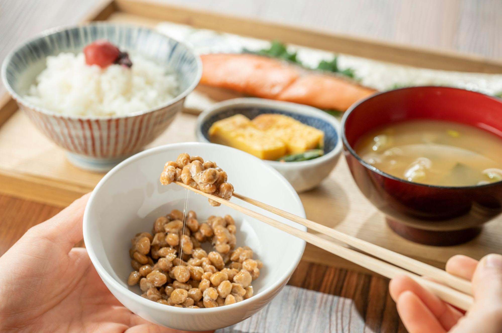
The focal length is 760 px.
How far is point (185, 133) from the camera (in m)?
0.56
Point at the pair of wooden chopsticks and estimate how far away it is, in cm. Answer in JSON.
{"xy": [378, 265], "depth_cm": 36.9}
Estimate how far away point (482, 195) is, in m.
0.42
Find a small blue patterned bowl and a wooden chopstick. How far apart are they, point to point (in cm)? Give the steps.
Small blue patterned bowl: pixel (295, 111), depth ≈ 55.2 cm
Wooden chopstick: pixel (351, 253), depth ≈ 36.9 cm
Gap across the image ≈ 8.4 cm
Depth gap = 55.2 - 36.9 = 18.3 cm
Distance = √(gap across the image² + depth gap²) = √(8.4² + 18.3²) = 20.1 cm
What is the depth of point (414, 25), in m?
0.78
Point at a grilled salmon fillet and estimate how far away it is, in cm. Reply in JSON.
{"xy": [280, 81], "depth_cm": 60.6}
